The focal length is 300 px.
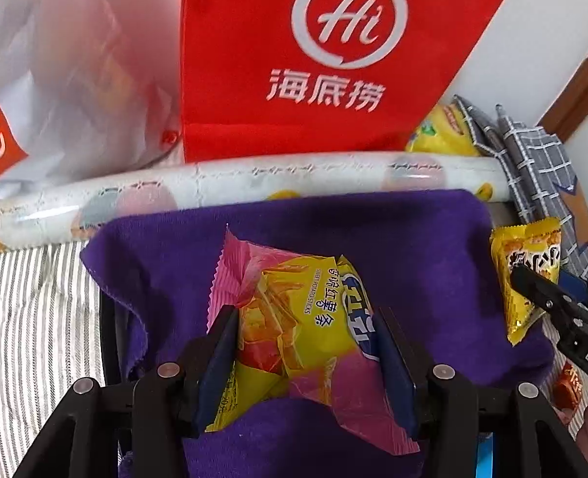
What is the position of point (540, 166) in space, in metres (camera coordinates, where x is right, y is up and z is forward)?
(0.388, 0.115, 0.347)

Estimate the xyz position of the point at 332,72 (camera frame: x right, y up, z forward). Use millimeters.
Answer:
(28, 126, 202)

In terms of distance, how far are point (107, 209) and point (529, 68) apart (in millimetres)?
609

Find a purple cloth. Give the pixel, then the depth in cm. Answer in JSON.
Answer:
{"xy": [422, 246], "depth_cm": 25.7}

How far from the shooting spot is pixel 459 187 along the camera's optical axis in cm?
27.6

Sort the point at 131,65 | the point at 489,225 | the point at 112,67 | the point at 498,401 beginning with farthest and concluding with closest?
the point at 489,225 → the point at 131,65 → the point at 112,67 → the point at 498,401

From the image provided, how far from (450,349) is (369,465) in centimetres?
11.3

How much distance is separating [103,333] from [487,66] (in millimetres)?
543

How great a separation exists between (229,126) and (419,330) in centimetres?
22.3

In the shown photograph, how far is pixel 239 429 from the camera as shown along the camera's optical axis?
6.03 inches

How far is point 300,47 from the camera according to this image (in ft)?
0.59

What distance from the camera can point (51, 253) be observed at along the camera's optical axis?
185 mm

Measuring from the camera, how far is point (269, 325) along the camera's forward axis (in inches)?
4.00

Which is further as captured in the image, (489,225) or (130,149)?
(489,225)

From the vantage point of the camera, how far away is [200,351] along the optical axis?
3.25 inches

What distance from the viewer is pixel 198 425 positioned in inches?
2.42

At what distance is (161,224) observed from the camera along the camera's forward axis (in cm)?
18.6

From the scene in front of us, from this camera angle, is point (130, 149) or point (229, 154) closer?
point (130, 149)

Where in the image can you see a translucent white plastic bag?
[8, 89]
